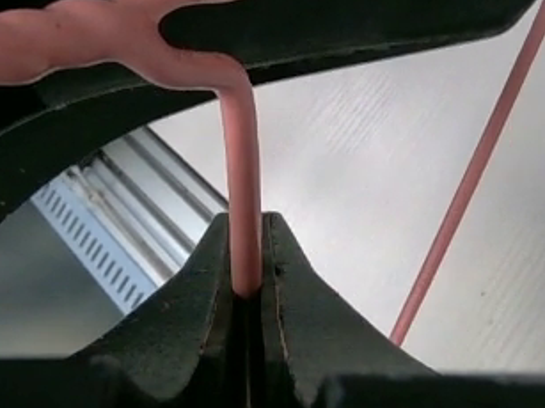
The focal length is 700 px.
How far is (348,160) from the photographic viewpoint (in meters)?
0.510

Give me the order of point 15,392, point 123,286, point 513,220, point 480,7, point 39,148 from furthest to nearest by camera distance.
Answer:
point 123,286 → point 513,220 → point 39,148 → point 480,7 → point 15,392

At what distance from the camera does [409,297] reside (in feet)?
1.550

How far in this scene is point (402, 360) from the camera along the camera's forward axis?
8.3 cm

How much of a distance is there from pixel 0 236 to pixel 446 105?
463mm

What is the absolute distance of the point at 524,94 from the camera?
0.448 m

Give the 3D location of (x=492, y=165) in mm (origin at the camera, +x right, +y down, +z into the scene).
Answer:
(144, -25, 454)

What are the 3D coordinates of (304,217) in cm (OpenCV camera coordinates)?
(2.4, 0.9, 52.4)

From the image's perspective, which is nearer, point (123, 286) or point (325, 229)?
point (325, 229)

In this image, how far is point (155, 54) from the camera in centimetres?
10.1

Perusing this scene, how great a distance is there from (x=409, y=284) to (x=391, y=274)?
14mm

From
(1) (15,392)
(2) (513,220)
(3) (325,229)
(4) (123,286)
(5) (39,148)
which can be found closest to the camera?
(1) (15,392)

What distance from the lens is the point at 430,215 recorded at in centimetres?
47.3

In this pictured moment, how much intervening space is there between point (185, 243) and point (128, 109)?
45.8 cm

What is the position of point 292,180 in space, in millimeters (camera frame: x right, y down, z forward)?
(15, -19, 534)

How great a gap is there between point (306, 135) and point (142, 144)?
6.48 inches

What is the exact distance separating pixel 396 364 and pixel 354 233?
1.389ft

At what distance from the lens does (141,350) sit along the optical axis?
82 millimetres

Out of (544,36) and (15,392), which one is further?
(544,36)

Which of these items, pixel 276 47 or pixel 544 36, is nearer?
pixel 276 47

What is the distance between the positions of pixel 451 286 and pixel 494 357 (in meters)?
0.050

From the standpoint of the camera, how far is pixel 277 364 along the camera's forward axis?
0.079 m

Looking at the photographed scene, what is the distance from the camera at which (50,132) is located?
124 mm
